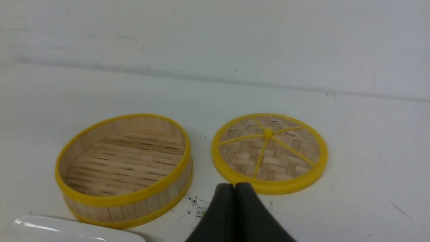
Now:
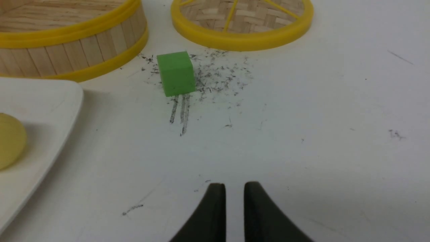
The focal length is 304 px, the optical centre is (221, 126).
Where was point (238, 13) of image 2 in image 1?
[265, 160]
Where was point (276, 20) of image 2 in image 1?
[296, 168]
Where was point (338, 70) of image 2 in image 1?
[348, 222]
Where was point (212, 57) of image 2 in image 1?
hidden
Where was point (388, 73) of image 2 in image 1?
[390, 228]
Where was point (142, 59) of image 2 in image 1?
[189, 201]
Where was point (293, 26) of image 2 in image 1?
[310, 174]
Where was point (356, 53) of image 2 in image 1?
[364, 203]
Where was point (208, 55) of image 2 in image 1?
hidden
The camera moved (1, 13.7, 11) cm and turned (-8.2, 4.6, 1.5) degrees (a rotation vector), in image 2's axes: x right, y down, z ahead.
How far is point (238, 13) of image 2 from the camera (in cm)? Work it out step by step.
Match in image 1: (265, 160)
Lens distortion: small
With the camera's turn undone = (265, 160) rotated by (8.2, -4.6, -1.5) degrees = (240, 115)
Parallax in y = 115 - 13 = 102 px
Pixels from centre = 115 - 126 = -11 px
Depth = (focal length * move down - pixels from centre * move ahead) / parallax = (304 * 13.7 - (-11) * 11) / 102 = (4164.8 - (-121)) / 102 = 4285.8 / 102 = 42.0 cm
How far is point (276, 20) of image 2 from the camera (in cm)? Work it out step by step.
Match in image 1: (296, 168)
Lens distortion: small
With the camera's turn undone = (296, 168) rotated by (8.2, -4.6, -1.5) degrees = (270, 122)
Parallax in y = 122 - 20 = 102 px
Pixels from centre = 122 - 126 = -4 px
Depth = (focal length * move down - pixels from centre * move ahead) / parallax = (304 * 13.7 - (-4) * 11) / 102 = (4164.8 - (-44)) / 102 = 4208.8 / 102 = 41.3 cm
